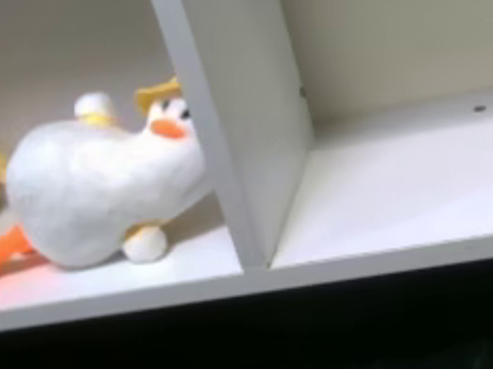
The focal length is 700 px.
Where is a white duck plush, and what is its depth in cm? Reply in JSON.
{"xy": [103, 181], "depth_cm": 34.1}
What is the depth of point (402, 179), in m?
0.38
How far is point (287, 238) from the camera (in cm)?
34.7
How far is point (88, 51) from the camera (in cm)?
44.1
